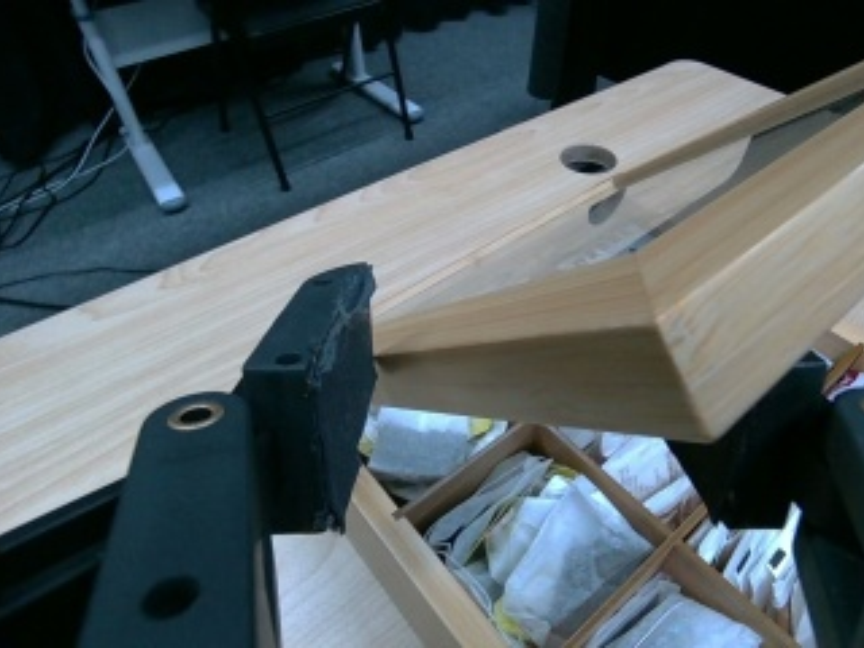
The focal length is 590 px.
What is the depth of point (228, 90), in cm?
204.9
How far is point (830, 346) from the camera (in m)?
0.28
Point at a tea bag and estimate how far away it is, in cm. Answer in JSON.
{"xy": [587, 549], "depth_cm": 21.0}
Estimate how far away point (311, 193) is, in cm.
164.6
